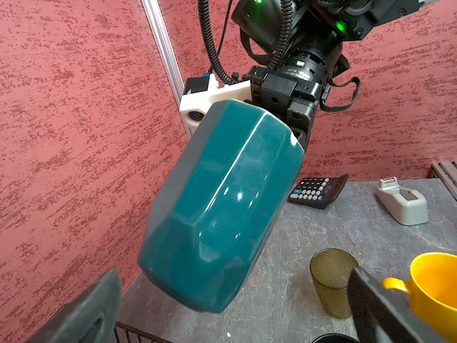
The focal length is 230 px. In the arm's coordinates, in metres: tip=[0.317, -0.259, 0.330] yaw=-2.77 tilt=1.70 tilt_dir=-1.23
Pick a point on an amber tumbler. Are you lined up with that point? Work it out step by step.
Amber tumbler: pixel (332, 265)
Going straight down, the gripper lands: below the image
Error right in the image ≈ 0.099 m
Error up in the image ≈ 0.241 m
Image right, in the arm's axes = (cos(yaw), sin(yaw)) = (cos(-2.77), sin(-2.77)) = (-0.932, -0.363)
Image up, in the arm's axes = (-sin(yaw), cos(yaw)) = (0.363, -0.932)
Move = error right * image right + error up * image up = 0.099 * (-0.932, -0.363) + 0.241 * (0.363, -0.932) = (-0.005, -0.261) m
New position = tip + move = (0.317, -0.259) + (-0.005, -0.261) = (0.312, -0.520) m
Distance to move = sqrt((-0.005)^2 + (-0.261)^2) = 0.261 m
Lined up (within 0.02 m)? 0.261 >= 0.02, so no
